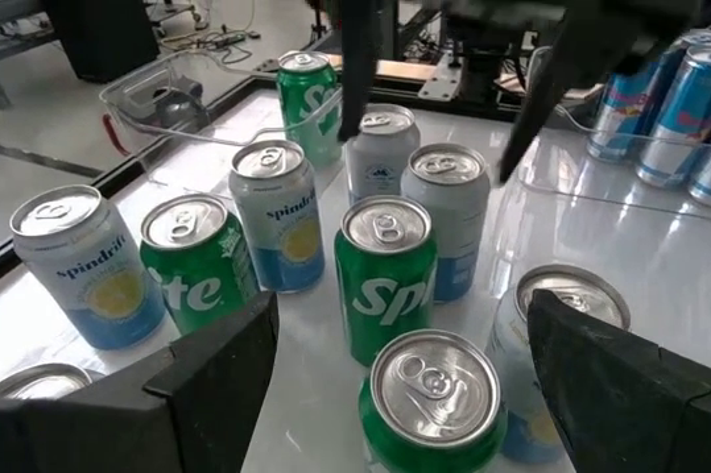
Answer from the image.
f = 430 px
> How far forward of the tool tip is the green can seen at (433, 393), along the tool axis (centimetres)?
5.1 centimetres
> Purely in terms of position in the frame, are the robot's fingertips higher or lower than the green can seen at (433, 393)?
higher
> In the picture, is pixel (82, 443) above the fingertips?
no
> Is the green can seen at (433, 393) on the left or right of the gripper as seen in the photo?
right
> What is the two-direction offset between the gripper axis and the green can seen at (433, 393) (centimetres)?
1.8 centimetres right and 6.7 centimetres down
